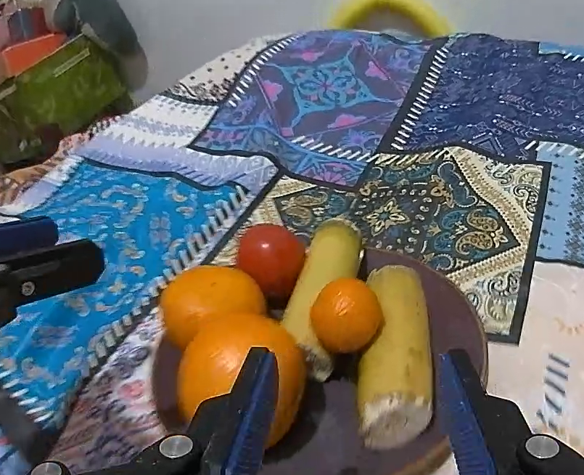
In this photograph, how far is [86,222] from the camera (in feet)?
1.27

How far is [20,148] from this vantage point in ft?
4.46

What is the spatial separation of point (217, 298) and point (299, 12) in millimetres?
1203

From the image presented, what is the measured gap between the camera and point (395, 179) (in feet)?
1.23

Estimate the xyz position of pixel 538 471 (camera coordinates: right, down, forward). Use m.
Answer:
(0.042, 0.041, 0.062)

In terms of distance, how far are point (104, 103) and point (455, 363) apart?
166.3cm

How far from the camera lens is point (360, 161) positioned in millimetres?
412

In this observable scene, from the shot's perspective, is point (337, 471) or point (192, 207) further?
point (192, 207)

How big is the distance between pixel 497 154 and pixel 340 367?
0.772ft

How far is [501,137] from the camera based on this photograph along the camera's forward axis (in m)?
0.36

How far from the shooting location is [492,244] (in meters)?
0.30

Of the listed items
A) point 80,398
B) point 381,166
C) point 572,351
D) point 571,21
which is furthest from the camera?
point 571,21

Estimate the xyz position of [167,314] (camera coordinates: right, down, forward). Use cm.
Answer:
(-7.4, 4.4, 25.5)

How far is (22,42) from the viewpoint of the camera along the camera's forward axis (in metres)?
1.18

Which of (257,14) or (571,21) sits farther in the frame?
(257,14)

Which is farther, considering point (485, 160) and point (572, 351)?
point (485, 160)

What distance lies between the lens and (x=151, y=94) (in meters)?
1.61

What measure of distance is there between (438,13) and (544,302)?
3.590 ft

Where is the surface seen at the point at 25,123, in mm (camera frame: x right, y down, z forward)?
(-900, -377, 1274)

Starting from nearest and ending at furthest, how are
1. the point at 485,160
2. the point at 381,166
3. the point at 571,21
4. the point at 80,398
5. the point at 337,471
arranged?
the point at 337,471 → the point at 80,398 → the point at 485,160 → the point at 381,166 → the point at 571,21

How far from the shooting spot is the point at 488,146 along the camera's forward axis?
358 millimetres

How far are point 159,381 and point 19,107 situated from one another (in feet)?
4.54
